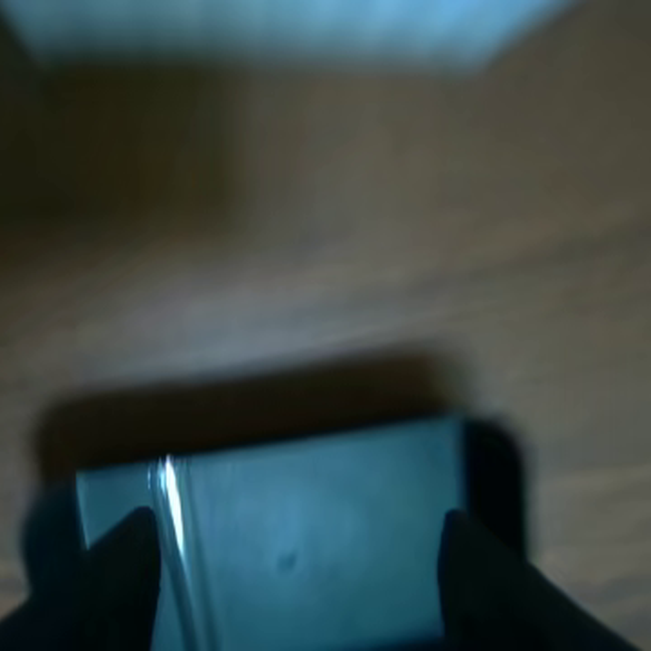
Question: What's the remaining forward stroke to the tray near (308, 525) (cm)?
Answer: 11.5

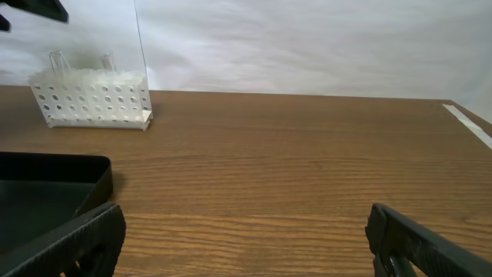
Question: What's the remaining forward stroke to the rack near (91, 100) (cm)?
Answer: 33.6

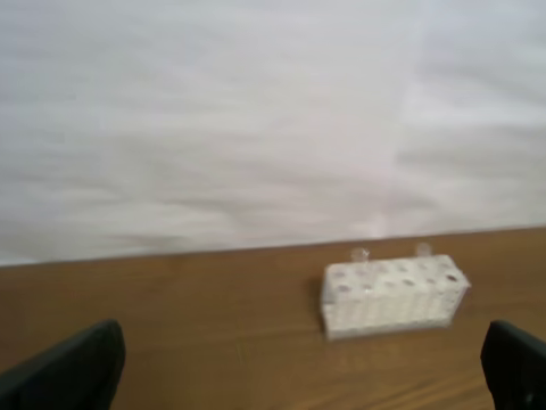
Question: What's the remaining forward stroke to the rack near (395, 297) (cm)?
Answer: 30.2

